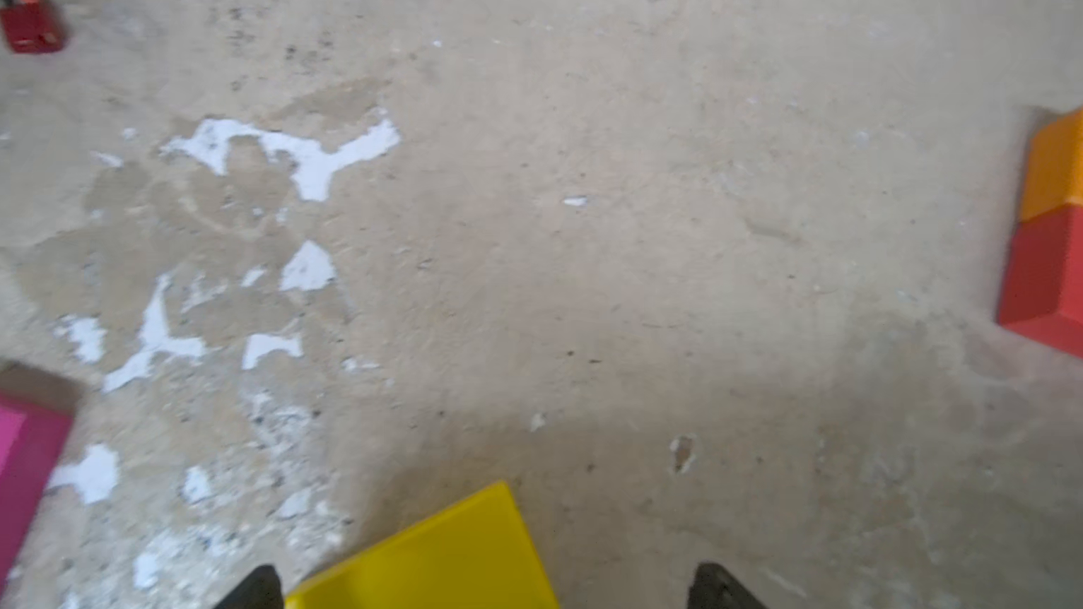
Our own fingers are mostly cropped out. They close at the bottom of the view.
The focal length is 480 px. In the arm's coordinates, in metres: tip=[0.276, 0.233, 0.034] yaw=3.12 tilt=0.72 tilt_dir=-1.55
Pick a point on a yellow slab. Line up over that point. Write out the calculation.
Yellow slab: pixel (417, 606)
Spot straight below the gripper: (480, 582)
Error right in the picture ≈ -0.014 m
Error up in the picture ≈ -0.004 m
Picture right, in the arm's axes = (cos(yaw), sin(yaw)) = (cos(3.12), sin(3.12)) = (-1.000, 0.022)
Picture up, in the arm's axes = (-sin(yaw), cos(yaw)) = (-0.022, -1.000)
Move = error right × picture right + error up × picture up = -0.014 × (-1.000, 0.022) + (-0.004) × (-0.022, -1.000) = (0.014, 0.004) m
Goal = tip + move = (0.276, 0.233) + (0.014, 0.004) = (0.290, 0.237) m
Distance to move = √(0.014² + 0.004²) = 0.015 m
Already lined up (within 0.02 m)? 0.015 < 0.02, so yes
